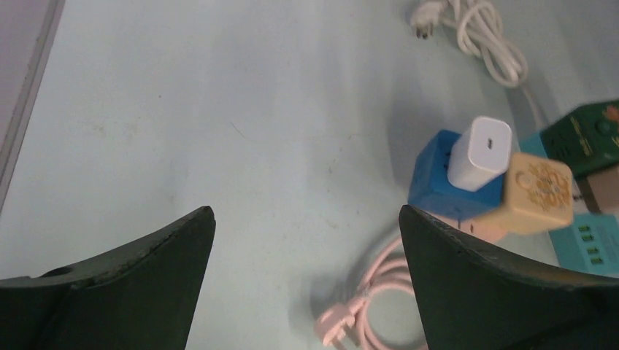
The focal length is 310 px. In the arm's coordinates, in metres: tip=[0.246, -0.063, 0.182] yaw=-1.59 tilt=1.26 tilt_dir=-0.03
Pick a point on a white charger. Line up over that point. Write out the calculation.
White charger: at (482, 147)
Going straight down, the gripper lands at: (303, 258)
Gap right in the image: about 0.126 m
Gap up in the image: about 0.061 m
Image right, in the arm's axes = (cos(yaw), sin(yaw)) = (cos(-1.59), sin(-1.59)) = (-0.019, -1.000)
Image up, in the arm's axes = (-sin(yaw), cos(yaw)) = (1.000, -0.019)
Move = gap right * image right + gap up * image up = 0.126 * (-0.019, -1.000) + 0.061 * (1.000, -0.019) = (0.059, -0.127) m
New position = tip + move = (0.246, -0.063) + (0.059, -0.127) = (0.305, -0.190) m
Distance to move = sqrt(0.059^2 + (-0.127)^2) = 0.140 m
Lined up before the move (within 0.02 m)? 0.140 >= 0.02, so no
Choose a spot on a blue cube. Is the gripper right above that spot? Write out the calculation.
Blue cube: at (439, 198)
Going straight down, the gripper lands at: (303, 258)
Gap right in the image: about 0.115 m
Gap up in the image: about 0.040 m
Image right, in the arm's axes = (cos(yaw), sin(yaw)) = (cos(-1.59), sin(-1.59)) = (-0.019, -1.000)
Image up, in the arm's axes = (-sin(yaw), cos(yaw)) = (1.000, -0.019)
Move = gap right * image right + gap up * image up = 0.115 * (-0.019, -1.000) + 0.040 * (1.000, -0.019) = (0.038, -0.116) m
New position = tip + move = (0.246, -0.063) + (0.038, -0.116) = (0.284, -0.179) m
Distance to move = sqrt(0.038^2 + (-0.116)^2) = 0.122 m
Lined up (within 0.02 m)? 0.122 >= 0.02, so no
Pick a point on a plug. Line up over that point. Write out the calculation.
Plug: at (426, 14)
Going straight down, the gripper lands at: (303, 258)
Gap right in the image: about 0.155 m
Gap up in the image: about 0.299 m
Image right, in the arm's axes = (cos(yaw), sin(yaw)) = (cos(-1.59), sin(-1.59)) = (-0.019, -1.000)
Image up, in the arm's axes = (-sin(yaw), cos(yaw)) = (1.000, -0.019)
Move = gap right * image right + gap up * image up = 0.155 * (-0.019, -1.000) + 0.299 * (1.000, -0.019) = (0.296, -0.161) m
New position = tip + move = (0.246, -0.063) + (0.296, -0.161) = (0.542, -0.224) m
Distance to move = sqrt(0.296^2 + (-0.161)^2) = 0.337 m
Lined up before the move (within 0.02 m)? 0.337 >= 0.02, so no
